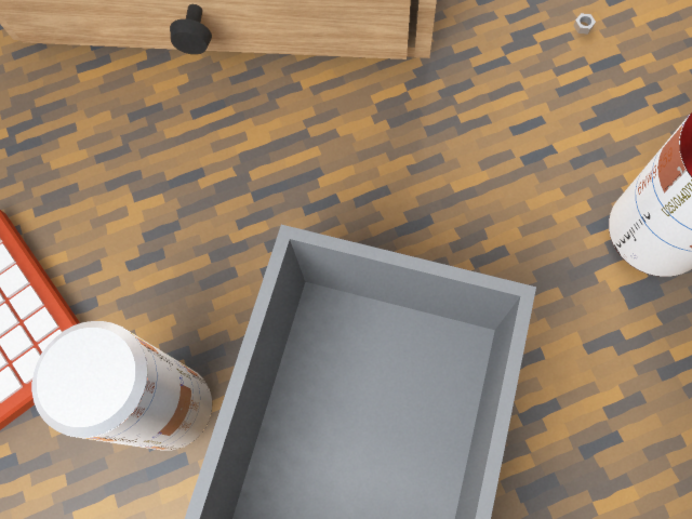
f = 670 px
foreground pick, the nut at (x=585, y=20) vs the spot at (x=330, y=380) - the spot at (x=330, y=380)
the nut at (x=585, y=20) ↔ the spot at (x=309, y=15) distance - 21.4 centimetres
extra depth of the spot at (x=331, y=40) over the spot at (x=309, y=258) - 7.9 centimetres
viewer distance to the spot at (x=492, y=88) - 49.4 centimetres
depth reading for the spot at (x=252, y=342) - 35.4 centimetres
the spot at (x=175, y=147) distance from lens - 49.1 centimetres
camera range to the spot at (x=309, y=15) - 45.2 centimetres
